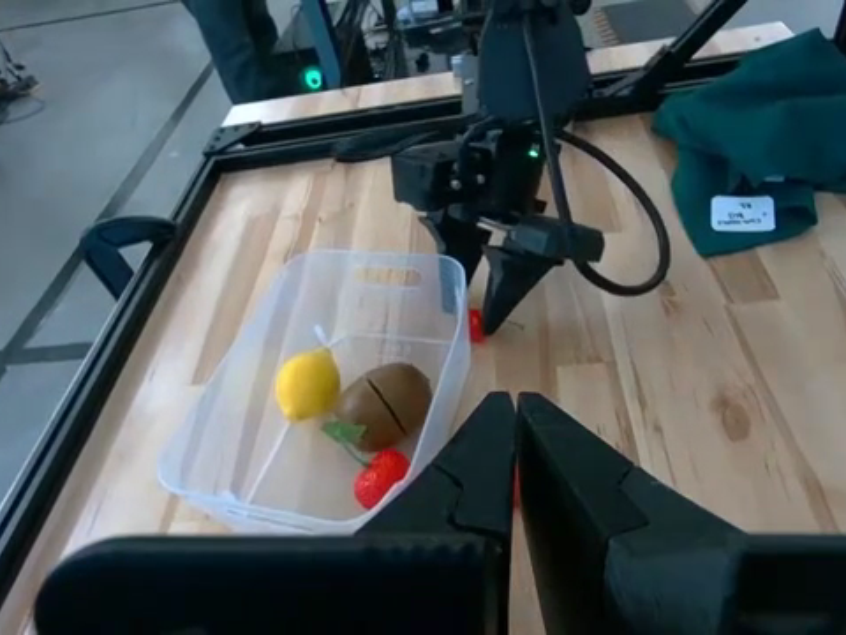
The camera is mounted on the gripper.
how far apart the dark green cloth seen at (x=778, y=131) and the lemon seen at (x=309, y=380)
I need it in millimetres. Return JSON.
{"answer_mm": 449}
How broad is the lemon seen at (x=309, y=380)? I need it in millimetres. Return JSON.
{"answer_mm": 48}
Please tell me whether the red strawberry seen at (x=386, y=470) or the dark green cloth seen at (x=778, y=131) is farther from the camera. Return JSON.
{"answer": "dark green cloth"}
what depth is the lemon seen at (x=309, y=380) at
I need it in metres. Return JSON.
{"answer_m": 0.417}
